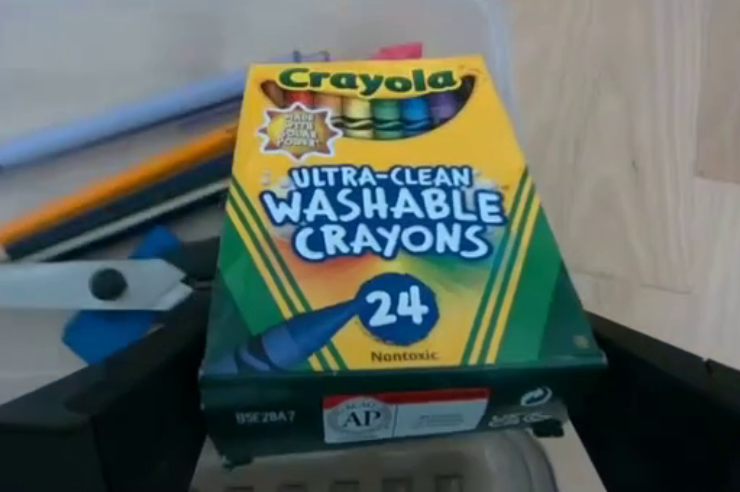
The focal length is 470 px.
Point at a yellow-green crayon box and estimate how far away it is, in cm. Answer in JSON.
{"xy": [398, 330], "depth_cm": 7.7}
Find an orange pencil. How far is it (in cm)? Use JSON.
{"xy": [193, 154], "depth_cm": 15.9}
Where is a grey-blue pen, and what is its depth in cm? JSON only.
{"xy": [209, 93], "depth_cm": 16.4}
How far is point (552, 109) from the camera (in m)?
0.18
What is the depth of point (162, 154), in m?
0.17
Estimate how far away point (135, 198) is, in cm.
15.4
